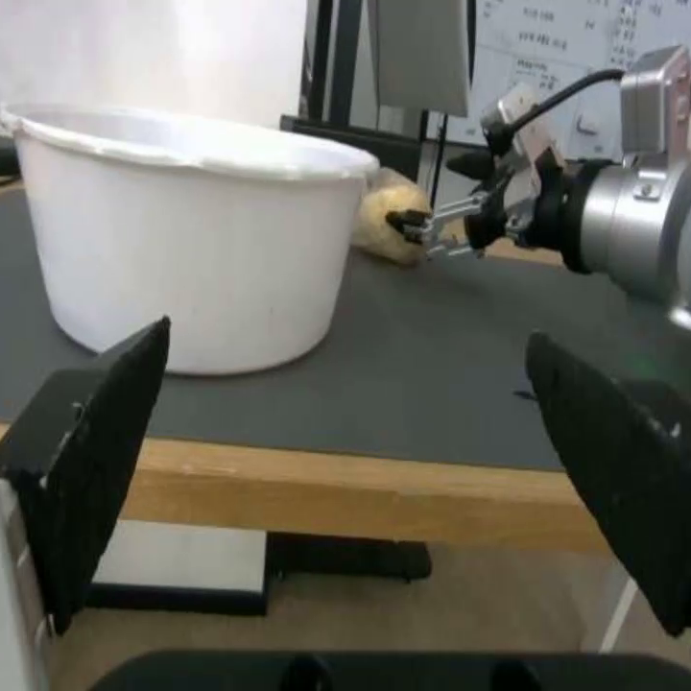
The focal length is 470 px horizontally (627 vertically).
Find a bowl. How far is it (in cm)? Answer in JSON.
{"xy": [185, 240], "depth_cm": 22.7}
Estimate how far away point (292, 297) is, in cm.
26.7
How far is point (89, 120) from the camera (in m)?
0.356
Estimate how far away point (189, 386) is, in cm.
26.2
